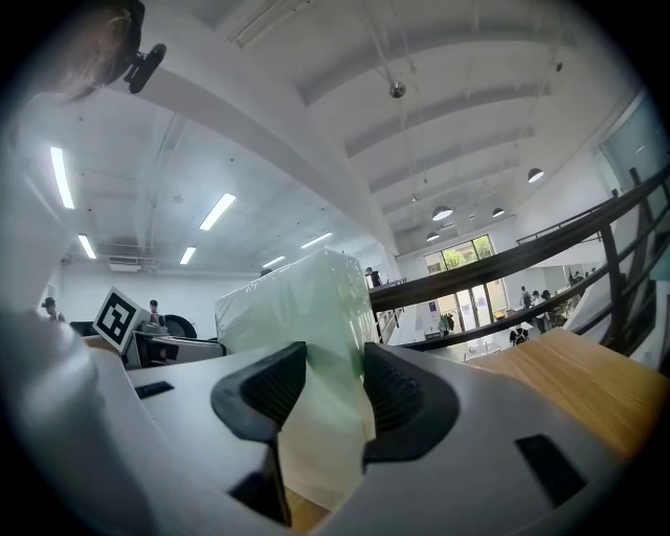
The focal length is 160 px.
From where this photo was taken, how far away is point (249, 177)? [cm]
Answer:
The depth of point (249, 177) is 285.9 centimetres.
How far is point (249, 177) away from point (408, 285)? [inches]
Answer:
The 3D distance between point (249, 177) and point (408, 285) comes to 143.4 inches.
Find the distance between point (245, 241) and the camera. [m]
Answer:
The distance from the camera to point (245, 241) is 5.177 metres.
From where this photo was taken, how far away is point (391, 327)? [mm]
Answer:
The estimated depth of point (391, 327) from the camera is 2416 millimetres.
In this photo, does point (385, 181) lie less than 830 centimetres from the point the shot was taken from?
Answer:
Yes.
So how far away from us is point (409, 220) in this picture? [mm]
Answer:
The camera is separated from point (409, 220) by 6168 millimetres.
